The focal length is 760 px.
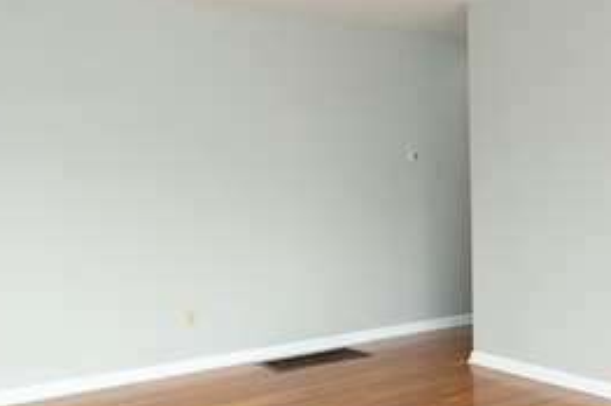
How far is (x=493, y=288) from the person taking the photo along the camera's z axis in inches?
196

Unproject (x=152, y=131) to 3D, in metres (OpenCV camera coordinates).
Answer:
(-0.95, -0.45, 4.67)

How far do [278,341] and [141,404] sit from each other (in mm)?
1323

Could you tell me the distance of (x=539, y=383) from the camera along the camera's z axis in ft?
15.2

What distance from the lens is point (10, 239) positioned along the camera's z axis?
4.15 m

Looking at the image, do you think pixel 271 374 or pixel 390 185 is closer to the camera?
pixel 271 374

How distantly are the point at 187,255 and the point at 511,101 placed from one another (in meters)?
2.26

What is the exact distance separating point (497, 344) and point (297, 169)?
68.6 inches

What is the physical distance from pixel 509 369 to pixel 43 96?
3.25 meters

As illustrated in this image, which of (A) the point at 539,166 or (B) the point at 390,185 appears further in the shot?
(B) the point at 390,185

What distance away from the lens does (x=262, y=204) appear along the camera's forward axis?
5186mm

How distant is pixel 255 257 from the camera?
16.9 ft

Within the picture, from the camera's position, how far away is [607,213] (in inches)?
170

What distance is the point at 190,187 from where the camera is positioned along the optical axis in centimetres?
485

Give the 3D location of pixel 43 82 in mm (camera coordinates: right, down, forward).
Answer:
(-1492, -685, 4215)

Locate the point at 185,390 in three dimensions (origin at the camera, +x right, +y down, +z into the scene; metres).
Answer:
(-0.70, 1.08, 4.46)

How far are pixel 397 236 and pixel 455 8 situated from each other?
5.78 ft

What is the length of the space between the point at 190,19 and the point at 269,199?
1320 millimetres

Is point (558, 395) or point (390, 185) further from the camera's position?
point (390, 185)

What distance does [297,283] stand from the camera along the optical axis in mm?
5368

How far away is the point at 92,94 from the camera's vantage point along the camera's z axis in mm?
4413
